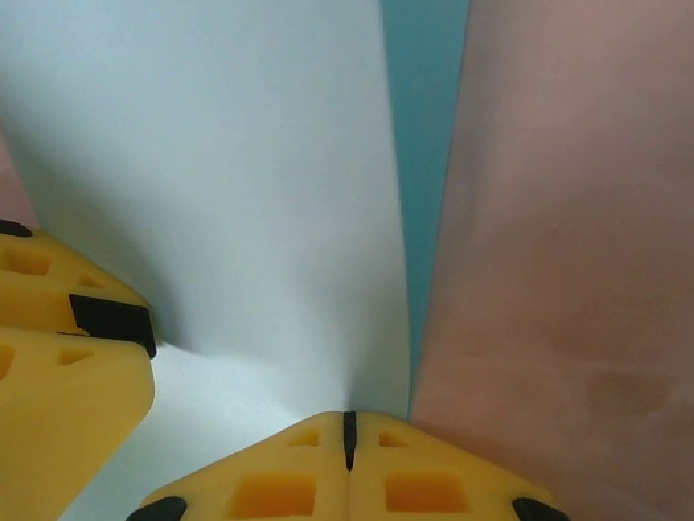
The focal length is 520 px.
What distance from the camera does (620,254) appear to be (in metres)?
0.064

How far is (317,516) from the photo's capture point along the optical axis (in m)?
0.061

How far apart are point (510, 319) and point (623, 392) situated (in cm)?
1.7

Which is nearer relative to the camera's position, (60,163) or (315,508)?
(315,508)

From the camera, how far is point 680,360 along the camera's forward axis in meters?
0.064

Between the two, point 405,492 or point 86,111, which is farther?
point 86,111

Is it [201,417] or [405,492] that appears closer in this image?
[405,492]

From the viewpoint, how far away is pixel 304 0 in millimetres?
74

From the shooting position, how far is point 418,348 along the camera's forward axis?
83mm

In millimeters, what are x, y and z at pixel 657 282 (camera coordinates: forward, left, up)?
(62, -38, -3)

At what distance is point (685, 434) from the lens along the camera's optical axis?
0.066 metres

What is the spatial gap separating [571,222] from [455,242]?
1.6 cm

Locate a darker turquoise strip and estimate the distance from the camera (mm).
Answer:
[428,122], 71 mm

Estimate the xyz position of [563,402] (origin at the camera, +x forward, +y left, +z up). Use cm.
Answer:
(7.3, -3.0, -2.0)

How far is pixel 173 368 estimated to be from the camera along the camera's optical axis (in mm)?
117

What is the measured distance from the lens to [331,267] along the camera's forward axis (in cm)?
8.5

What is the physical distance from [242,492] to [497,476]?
0.112ft
